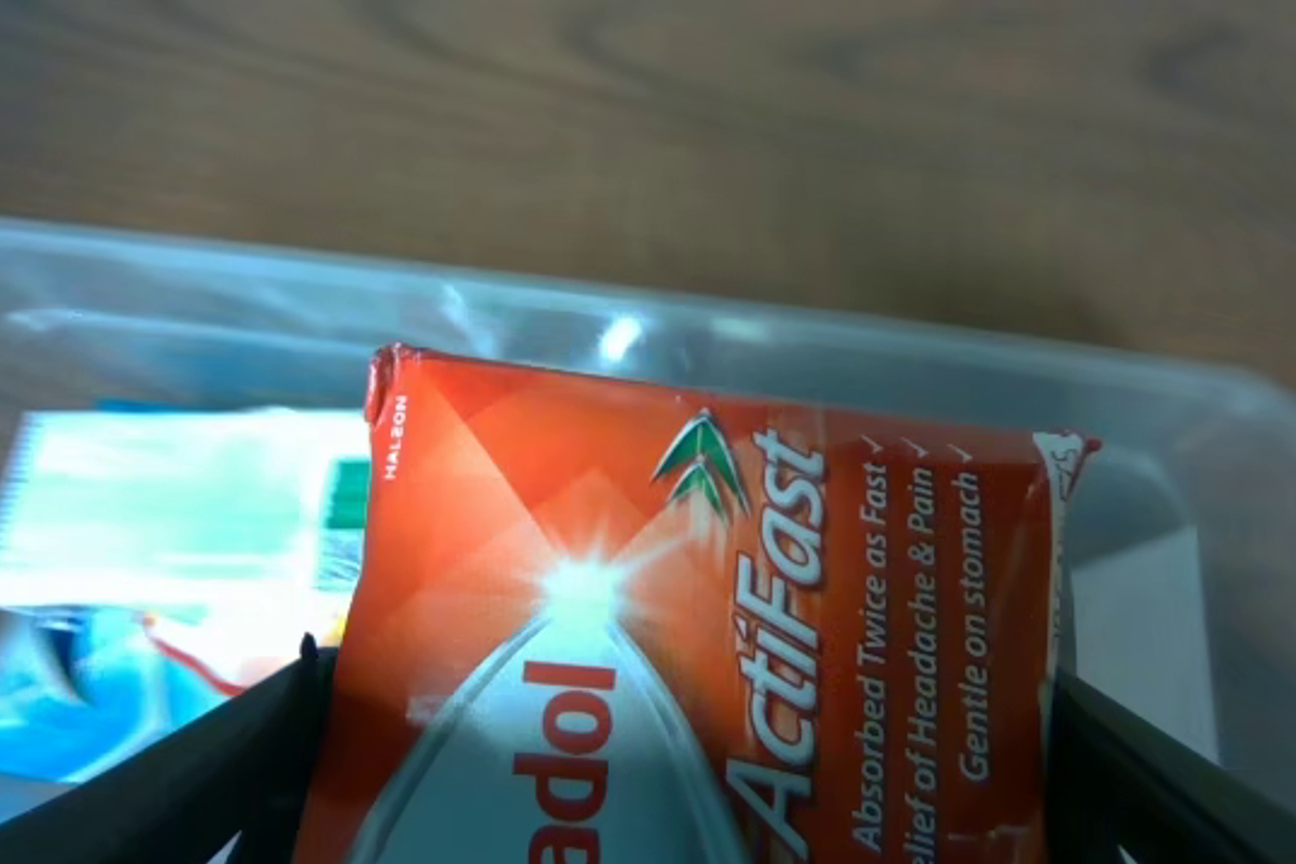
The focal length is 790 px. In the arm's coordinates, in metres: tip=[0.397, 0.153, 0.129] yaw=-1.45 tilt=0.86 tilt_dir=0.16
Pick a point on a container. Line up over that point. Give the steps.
Container: at (71, 317)
Going straight down, the gripper lands at: (676, 718)
Error right in the picture: about -0.157 m
Error up in the picture: about 0.099 m
Picture right, in the arm's axes = (cos(yaw), sin(yaw)) = (cos(-1.45), sin(-1.45)) = (0.121, -0.993)
Picture up, in the arm's axes = (-sin(yaw), cos(yaw)) = (0.993, 0.121)
Move = error right * picture right + error up * picture up = -0.157 * (0.121, -0.993) + 0.099 * (0.993, 0.121) = (0.079, 0.168) m
Goal = tip + move = (0.397, 0.153) + (0.079, 0.168) = (0.476, 0.321) m
Length of the move = sqrt(0.079^2 + 0.168^2) = 0.186 m
Lined up before the move (within 0.02 m)? 0.186 >= 0.02, so no
